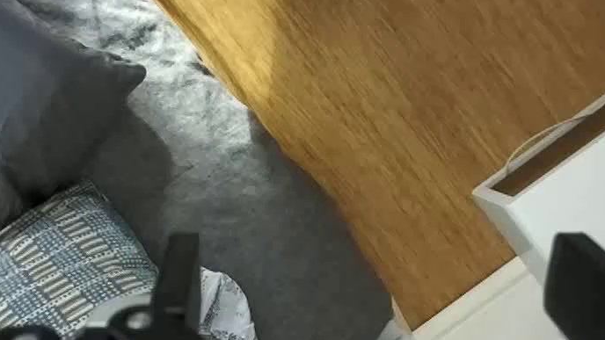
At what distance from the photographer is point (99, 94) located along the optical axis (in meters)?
0.781

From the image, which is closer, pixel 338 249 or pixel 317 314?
pixel 317 314

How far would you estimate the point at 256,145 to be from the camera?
0.965 metres

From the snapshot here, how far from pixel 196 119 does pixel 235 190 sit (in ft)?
0.381

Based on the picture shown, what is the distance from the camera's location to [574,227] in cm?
71.1

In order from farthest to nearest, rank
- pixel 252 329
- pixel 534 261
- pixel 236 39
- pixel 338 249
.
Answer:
pixel 236 39 → pixel 338 249 → pixel 252 329 → pixel 534 261

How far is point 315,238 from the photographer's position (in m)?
0.937

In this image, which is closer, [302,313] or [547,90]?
[302,313]

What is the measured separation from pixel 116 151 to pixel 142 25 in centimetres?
20.5

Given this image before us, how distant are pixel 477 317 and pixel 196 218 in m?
0.707

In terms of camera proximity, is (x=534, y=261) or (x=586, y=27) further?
(x=586, y=27)

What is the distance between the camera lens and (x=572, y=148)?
73.6 centimetres

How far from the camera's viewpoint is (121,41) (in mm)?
892

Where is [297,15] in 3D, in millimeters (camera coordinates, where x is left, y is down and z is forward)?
(11, -308, 1298)

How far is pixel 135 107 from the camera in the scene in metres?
0.869

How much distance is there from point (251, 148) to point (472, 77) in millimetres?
574

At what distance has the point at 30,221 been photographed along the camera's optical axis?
776 millimetres

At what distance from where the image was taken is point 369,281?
0.977 meters

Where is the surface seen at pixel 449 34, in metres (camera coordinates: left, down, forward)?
(-0.288, -0.267, 1.311)

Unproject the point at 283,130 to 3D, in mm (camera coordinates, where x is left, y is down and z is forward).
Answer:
(40, -81, 1326)

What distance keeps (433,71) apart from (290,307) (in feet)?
2.111

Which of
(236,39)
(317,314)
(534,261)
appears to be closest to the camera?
(534,261)

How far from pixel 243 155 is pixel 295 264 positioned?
6.88 inches
